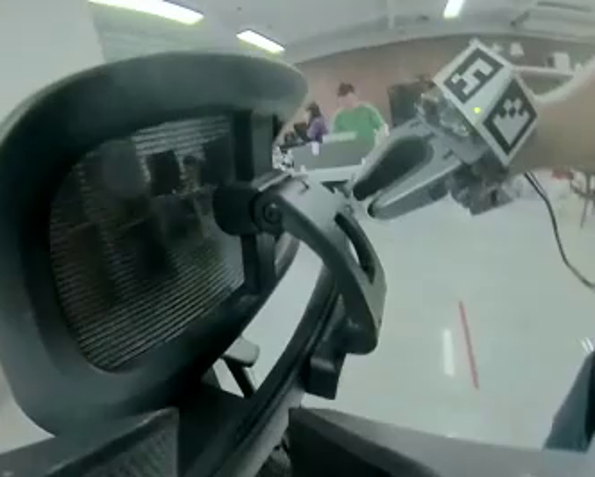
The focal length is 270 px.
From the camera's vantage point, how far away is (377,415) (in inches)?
44.32

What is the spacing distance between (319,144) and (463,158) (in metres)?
2.53

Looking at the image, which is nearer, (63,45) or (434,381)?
(63,45)

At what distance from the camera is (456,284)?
2028mm

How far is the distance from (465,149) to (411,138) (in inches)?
2.66

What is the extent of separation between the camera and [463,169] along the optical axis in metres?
0.27

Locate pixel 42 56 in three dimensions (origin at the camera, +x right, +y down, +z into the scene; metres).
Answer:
(-0.846, -0.717, 0.625)

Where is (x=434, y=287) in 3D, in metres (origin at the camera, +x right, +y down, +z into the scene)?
(1.041, 0.342, 2.020)

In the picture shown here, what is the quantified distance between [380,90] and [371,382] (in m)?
4.79

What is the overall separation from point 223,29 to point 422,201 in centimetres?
408.9

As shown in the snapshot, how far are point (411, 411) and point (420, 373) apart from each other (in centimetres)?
24.7

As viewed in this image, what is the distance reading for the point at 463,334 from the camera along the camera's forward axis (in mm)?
1539

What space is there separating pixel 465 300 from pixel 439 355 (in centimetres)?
59.5

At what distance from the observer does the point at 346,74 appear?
15.308ft

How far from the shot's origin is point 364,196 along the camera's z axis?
13.23 inches

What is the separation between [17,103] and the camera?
560 mm

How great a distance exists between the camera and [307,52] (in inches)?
181.22

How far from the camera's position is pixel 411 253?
2569mm

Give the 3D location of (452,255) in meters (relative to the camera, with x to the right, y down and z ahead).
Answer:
(1.409, 0.122, 2.435)
